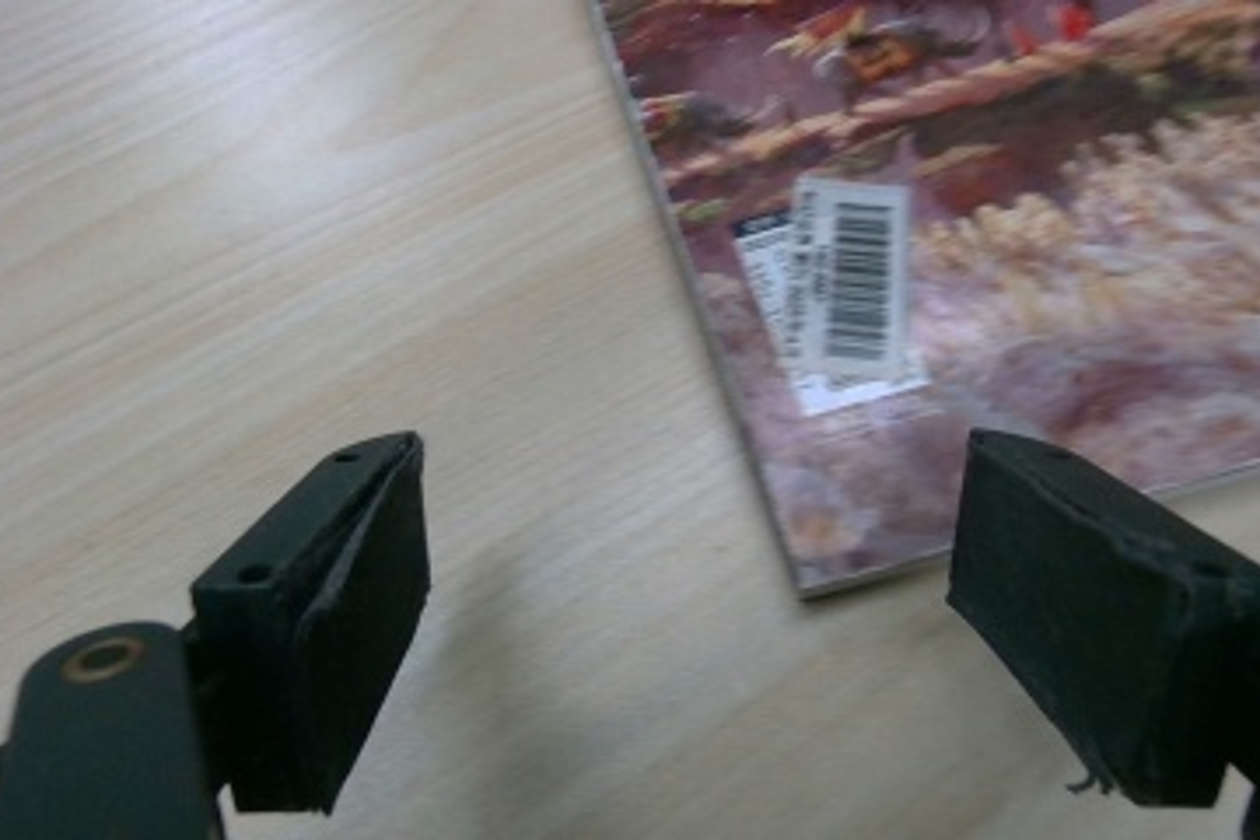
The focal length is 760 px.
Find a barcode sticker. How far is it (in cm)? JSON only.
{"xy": [848, 257], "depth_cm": 13.5}
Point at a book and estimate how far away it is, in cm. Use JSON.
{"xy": [1016, 201], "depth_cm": 13.6}
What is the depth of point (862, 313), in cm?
13.1
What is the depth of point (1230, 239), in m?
0.130
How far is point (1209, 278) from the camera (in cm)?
12.7
